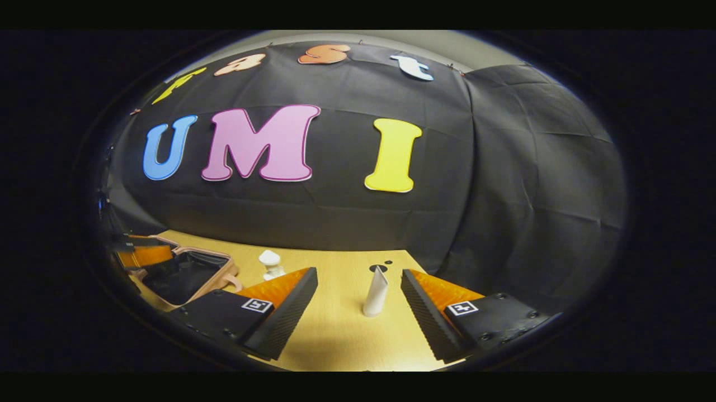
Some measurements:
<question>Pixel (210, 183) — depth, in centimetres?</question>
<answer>The depth is 43.1 cm.</answer>
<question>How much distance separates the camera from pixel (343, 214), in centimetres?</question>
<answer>Close to 57.5 cm.</answer>
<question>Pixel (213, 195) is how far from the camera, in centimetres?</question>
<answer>44.9 cm from the camera.</answer>
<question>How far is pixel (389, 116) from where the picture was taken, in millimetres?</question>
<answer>About 515 mm from the camera.</answer>
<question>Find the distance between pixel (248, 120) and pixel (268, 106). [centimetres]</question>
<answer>Around 7.8 cm, point to point.</answer>
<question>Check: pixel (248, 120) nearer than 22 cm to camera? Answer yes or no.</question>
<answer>no</answer>
